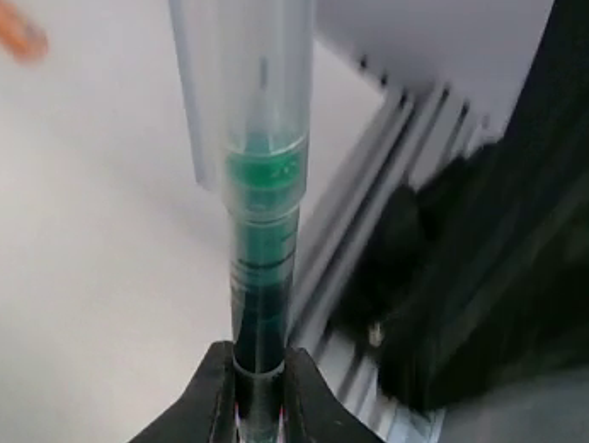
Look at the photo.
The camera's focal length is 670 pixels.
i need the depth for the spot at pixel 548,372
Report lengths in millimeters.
The spot at pixel 548,372 sits 114 mm from the camera.
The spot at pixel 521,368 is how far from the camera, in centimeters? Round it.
From where the picture was taken, the spot at pixel 521,368 is about 11 cm away.
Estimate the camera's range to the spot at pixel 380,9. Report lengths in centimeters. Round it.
In this image, the depth of the spot at pixel 380,9 is roughly 77 cm.
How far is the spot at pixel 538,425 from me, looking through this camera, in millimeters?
Seen from the camera, the spot at pixel 538,425 lies at a depth of 564 mm.
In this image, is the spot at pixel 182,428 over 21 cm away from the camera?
No
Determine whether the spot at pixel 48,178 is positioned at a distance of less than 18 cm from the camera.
No
